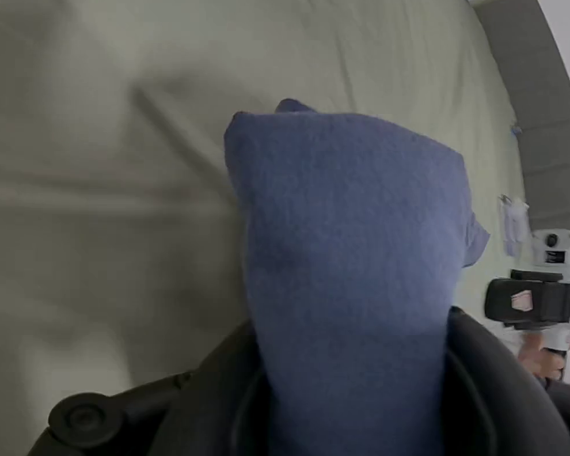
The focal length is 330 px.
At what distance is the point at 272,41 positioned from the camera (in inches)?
7.40

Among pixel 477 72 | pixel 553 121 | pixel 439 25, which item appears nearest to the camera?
pixel 439 25

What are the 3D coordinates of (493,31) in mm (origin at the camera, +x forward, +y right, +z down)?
(981, 847, -796)

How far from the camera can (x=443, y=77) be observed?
0.43 m

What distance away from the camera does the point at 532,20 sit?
859 mm

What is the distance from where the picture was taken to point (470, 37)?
720 mm

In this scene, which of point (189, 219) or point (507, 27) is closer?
point (189, 219)

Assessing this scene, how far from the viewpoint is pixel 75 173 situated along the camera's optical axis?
11.4 cm

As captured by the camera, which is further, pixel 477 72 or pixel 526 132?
pixel 526 132

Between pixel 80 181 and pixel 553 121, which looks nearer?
pixel 80 181

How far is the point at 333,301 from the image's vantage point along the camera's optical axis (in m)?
0.08

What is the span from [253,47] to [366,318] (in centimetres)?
16.8

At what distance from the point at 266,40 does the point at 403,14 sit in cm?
30.4

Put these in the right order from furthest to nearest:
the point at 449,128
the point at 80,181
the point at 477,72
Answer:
the point at 477,72
the point at 449,128
the point at 80,181

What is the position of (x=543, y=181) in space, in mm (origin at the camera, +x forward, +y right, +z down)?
(881, 884, -123)

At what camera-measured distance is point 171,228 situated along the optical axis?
144mm

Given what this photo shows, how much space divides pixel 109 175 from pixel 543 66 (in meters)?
1.39

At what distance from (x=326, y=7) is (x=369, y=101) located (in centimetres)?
9.3

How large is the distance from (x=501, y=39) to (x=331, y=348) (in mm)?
1456

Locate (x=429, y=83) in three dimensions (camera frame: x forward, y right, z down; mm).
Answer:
(387, 195, -196)

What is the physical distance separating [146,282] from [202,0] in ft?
0.48

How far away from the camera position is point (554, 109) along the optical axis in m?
0.83

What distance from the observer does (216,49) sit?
0.16m
